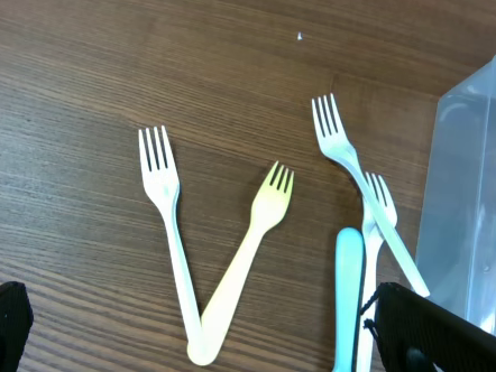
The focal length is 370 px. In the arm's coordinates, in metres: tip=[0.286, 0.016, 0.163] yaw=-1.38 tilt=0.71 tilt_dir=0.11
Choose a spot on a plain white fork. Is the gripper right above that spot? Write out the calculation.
Plain white fork: pixel (161, 177)
Spot straight below the gripper: (186, 278)
Gap right in the image ~ -0.021 m
Gap up in the image ~ 0.074 m
Image right, in the arm's axes = (cos(yaw), sin(yaw)) = (cos(-1.38), sin(-1.38)) = (0.190, -0.982)
Image up, in the arm's axes = (-sin(yaw), cos(yaw)) = (0.982, 0.190)
Move = gap right * image right + gap up * image up = -0.021 * (0.190, -0.982) + 0.074 * (0.982, 0.190) = (0.069, 0.035) m
Goal = tip + move = (0.286, 0.016) + (0.069, 0.035) = (0.355, 0.051) m
Length of the move = sqrt(0.069**2 + 0.035**2) = 0.077 m
Lined up (within 0.02 m)? 0.077 >= 0.02, so no
